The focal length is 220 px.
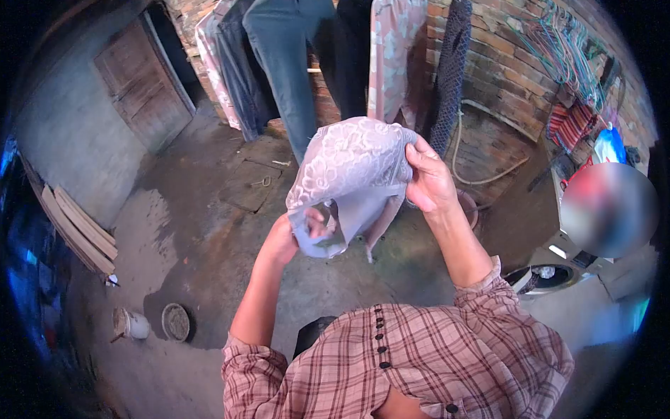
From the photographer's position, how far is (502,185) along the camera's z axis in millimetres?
1120

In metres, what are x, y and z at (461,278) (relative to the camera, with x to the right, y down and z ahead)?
(0.222, 0.125, 0.325)

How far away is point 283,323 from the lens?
1.37 m

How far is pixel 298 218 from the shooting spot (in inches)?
13.84

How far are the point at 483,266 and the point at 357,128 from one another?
1.030ft

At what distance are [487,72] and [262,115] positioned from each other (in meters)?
1.18

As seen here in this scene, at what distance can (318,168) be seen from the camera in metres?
0.27

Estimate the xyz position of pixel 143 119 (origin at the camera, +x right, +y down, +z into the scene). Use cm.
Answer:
(-264.7, -119.2, 191.3)

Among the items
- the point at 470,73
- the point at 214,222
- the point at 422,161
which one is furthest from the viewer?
the point at 214,222

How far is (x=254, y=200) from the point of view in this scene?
186.8 cm

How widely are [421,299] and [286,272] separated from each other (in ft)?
3.43

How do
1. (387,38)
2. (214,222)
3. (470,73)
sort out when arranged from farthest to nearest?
(214,222), (470,73), (387,38)

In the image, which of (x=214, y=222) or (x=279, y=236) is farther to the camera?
(x=214, y=222)

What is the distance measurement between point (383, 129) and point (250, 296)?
1.145 ft

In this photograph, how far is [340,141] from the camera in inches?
10.18

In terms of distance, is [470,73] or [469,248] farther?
[470,73]

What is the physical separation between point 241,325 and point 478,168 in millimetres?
1514

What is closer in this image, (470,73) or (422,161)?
(422,161)

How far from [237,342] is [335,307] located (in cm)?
115.5

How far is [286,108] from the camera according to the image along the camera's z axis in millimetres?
855

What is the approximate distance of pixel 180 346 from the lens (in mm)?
1161

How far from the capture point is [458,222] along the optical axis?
30.5 cm

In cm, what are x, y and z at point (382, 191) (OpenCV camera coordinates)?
(7.2, -2.7, 32.6)
